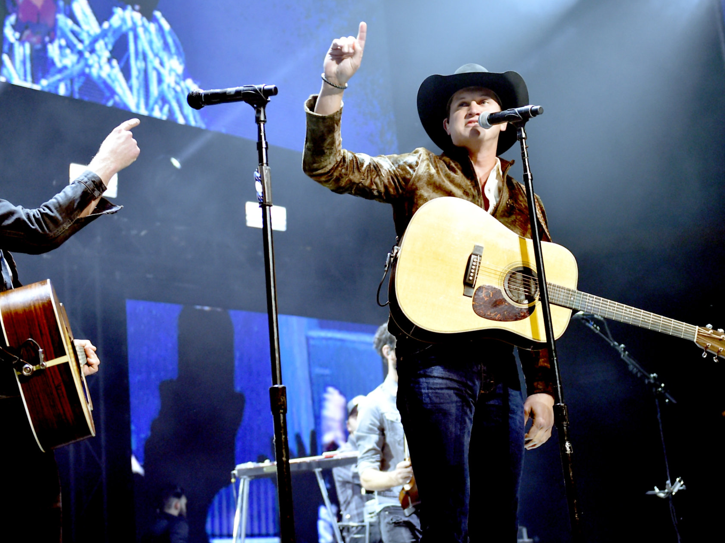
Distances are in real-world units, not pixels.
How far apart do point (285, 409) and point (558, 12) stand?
557cm

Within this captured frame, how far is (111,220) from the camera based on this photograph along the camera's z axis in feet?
20.6

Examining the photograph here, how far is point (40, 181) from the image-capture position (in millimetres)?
5679

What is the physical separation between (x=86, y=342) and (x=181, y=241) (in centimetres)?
436

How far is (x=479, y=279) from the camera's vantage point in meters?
2.27

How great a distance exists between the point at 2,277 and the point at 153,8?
12.8 feet

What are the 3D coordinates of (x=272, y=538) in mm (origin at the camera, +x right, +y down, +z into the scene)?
(-883, 2603, 6655)

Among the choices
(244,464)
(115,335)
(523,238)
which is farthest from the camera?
(115,335)

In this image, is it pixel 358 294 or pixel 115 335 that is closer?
pixel 115 335

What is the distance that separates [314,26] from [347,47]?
4.40 m

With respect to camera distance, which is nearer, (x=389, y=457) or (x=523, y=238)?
(x=523, y=238)

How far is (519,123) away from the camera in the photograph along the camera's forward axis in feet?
7.82

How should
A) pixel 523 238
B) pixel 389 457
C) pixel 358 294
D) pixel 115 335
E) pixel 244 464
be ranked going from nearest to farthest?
1. pixel 523 238
2. pixel 389 457
3. pixel 244 464
4. pixel 115 335
5. pixel 358 294

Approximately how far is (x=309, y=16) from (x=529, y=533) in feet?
17.7

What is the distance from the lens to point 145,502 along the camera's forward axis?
605 centimetres

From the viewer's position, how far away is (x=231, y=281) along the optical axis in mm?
7248

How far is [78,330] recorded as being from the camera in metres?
6.19

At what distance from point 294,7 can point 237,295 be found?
2976mm

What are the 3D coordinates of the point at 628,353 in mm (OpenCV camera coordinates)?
(2219, 685, 5802)

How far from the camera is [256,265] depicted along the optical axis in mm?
7283

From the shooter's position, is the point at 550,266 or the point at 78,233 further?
the point at 78,233

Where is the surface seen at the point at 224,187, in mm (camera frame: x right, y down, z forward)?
(-1364, -828, 6705)

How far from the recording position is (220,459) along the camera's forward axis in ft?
21.7
